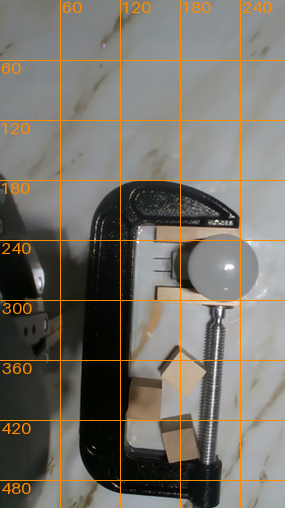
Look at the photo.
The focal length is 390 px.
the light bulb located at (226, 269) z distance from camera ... 269mm
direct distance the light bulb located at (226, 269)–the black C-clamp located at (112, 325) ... 144mm
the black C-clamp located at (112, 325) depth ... 369mm
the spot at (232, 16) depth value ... 382mm
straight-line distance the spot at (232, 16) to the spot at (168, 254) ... 239mm
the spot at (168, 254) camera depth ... 378mm
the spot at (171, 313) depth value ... 380mm
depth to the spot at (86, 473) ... 382mm
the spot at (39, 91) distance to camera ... 395mm
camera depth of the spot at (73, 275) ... 388mm
